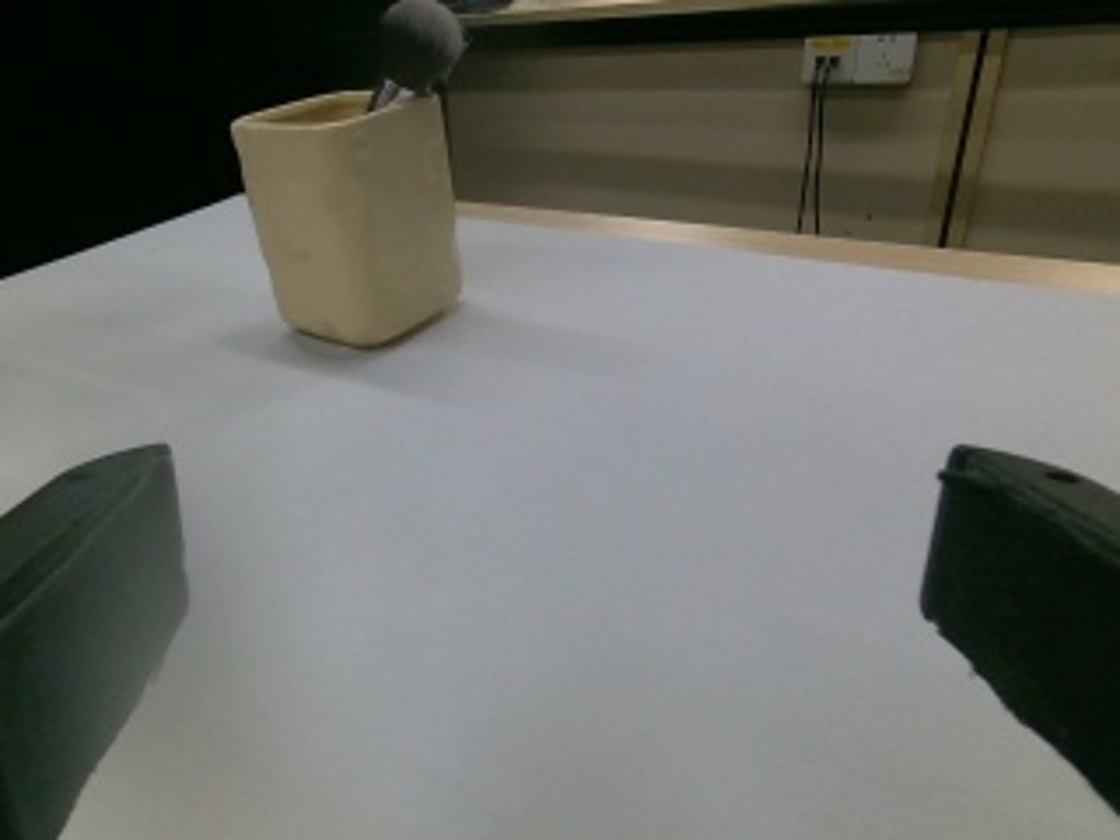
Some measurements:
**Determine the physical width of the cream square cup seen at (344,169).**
about 3.9 inches

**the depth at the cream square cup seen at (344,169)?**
about 12.9 inches

